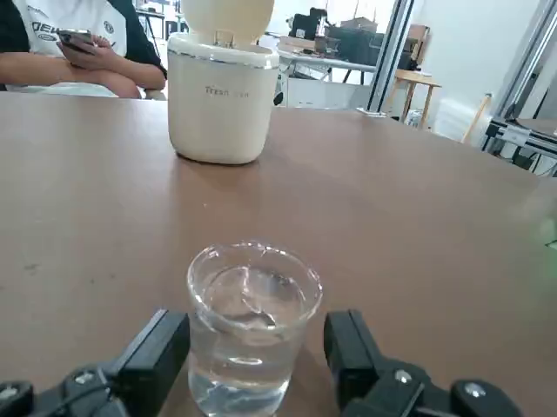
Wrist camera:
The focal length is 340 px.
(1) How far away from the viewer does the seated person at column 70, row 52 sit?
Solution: around 90.6 cm
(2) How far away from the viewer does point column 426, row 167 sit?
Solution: around 56.2 cm
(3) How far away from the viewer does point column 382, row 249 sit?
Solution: around 31.9 cm
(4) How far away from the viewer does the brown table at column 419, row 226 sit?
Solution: around 37.2 cm
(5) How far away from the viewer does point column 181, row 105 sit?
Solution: around 38.9 cm
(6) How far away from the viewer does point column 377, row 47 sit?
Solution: around 258.1 cm
